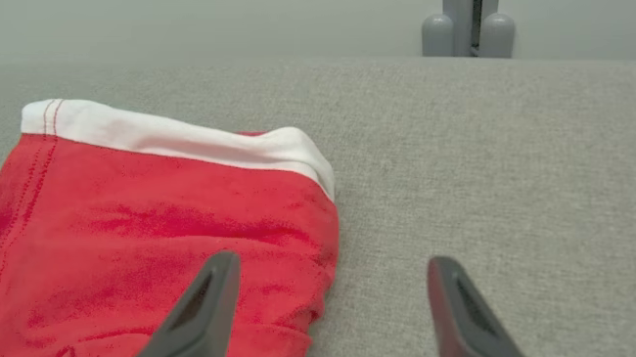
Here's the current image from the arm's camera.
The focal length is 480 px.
What distance is the spot at pixel <618, 245> from the camera at? A rough figure will do.
About 196 mm from the camera.
quick check: the spot at pixel <24, 286> or the spot at pixel <446, 33> closer to cam?
I'd say the spot at pixel <24, 286>.
How far from the spot at pixel <211, 188> is the spot at pixel <24, 286>? A rough figure will do.
About 79 mm.
I'd like the distance from the camera to the spot at pixel <555, 201>. A rough figure will do.
Roughly 220 mm from the viewpoint.
What depth does the camera see the spot at pixel <503, 30> at? A rough figure will do.
575 mm from the camera.
